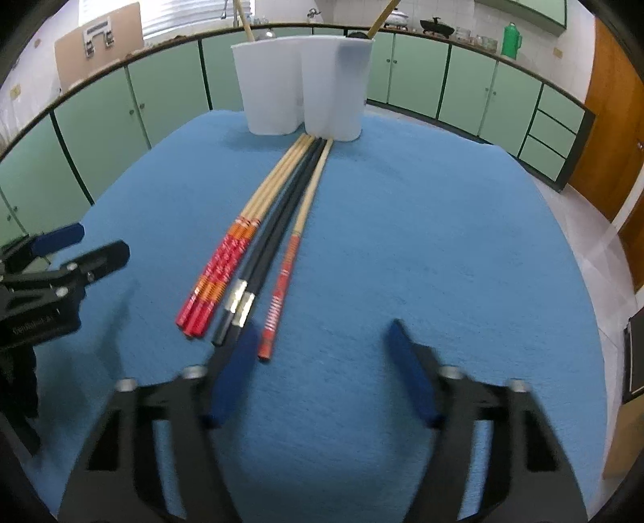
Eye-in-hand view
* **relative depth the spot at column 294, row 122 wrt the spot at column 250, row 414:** 16.7 centimeters.
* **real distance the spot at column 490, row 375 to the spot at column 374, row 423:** 7.3 centimeters.
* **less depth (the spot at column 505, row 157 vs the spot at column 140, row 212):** The spot at column 140, row 212.
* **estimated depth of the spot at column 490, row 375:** 10.6 centimeters.
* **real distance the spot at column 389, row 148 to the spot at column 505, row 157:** 21.8 centimeters.
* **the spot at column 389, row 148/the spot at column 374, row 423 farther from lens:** The spot at column 389, row 148.
